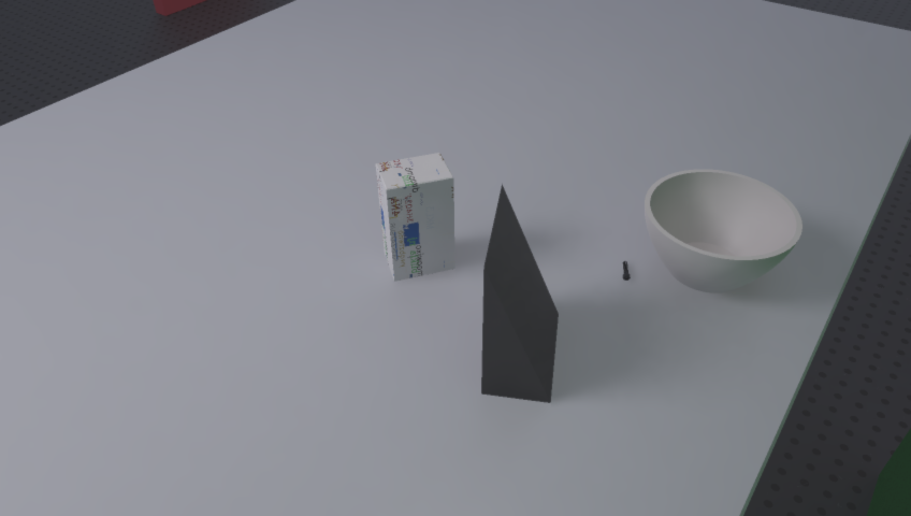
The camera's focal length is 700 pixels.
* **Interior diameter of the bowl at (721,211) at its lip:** 111 mm
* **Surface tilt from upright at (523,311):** 22°
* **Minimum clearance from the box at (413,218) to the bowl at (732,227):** 152 mm
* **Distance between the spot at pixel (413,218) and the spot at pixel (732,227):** 277 mm
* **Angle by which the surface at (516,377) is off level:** 90°
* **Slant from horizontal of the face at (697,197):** 68°
